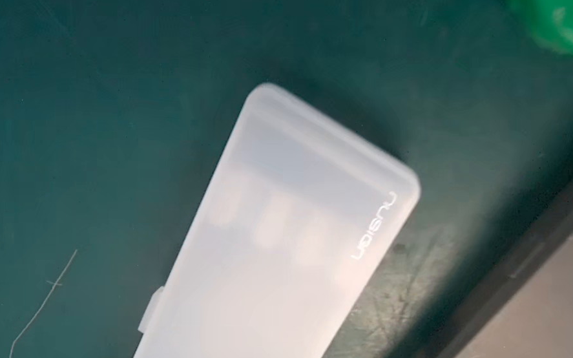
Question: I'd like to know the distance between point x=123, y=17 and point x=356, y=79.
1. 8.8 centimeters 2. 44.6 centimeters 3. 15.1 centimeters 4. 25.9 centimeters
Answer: 1. 8.8 centimeters

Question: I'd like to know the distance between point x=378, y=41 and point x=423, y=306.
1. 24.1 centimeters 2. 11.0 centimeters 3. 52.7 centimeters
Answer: 2. 11.0 centimeters

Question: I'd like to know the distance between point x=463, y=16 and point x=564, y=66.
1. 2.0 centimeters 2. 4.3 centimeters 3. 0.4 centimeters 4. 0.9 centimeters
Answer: 2. 4.3 centimeters

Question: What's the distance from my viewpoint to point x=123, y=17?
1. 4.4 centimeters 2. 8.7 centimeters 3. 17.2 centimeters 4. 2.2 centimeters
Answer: 3. 17.2 centimeters

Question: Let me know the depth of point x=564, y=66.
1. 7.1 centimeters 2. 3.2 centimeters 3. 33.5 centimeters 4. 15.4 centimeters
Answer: 4. 15.4 centimeters

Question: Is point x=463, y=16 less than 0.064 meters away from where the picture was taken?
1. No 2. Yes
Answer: 1. No

